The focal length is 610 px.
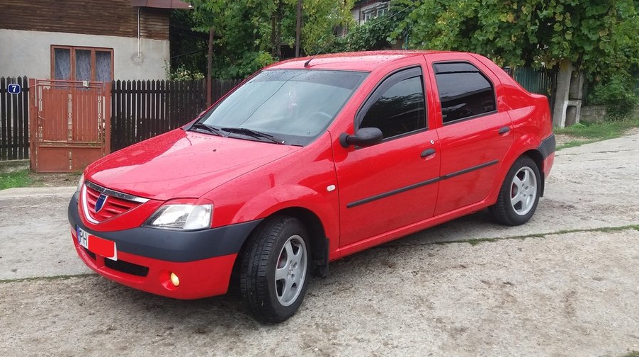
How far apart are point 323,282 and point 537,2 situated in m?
9.99

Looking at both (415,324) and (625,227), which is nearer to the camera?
(415,324)

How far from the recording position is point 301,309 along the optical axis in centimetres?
401

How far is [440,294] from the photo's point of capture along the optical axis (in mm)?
4235

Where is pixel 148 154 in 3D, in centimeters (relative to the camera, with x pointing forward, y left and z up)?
(418, 118, 16)

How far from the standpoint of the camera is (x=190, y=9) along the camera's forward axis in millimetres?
18070

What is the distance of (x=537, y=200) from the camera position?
19.2 ft

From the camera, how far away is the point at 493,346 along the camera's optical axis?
3.53m

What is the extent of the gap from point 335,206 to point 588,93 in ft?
41.3

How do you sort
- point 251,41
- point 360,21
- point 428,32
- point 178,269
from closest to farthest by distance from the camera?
1. point 178,269
2. point 428,32
3. point 251,41
4. point 360,21

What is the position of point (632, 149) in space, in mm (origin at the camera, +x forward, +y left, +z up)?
(10327, -5290, 498)

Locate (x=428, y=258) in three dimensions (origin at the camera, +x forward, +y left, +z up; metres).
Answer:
(4.91, -0.88, -0.64)

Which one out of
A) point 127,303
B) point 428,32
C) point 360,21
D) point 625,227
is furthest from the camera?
point 360,21

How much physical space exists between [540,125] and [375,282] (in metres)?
2.49

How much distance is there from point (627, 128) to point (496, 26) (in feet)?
12.2

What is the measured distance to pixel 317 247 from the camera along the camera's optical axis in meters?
4.04

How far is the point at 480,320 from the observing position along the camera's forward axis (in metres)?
3.84

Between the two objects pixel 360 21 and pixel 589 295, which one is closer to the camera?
pixel 589 295

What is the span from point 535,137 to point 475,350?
9.18ft

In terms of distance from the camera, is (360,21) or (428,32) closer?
(428,32)

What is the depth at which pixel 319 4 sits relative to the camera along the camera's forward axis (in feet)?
52.4

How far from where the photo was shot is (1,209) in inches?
272

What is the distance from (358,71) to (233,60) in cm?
1328
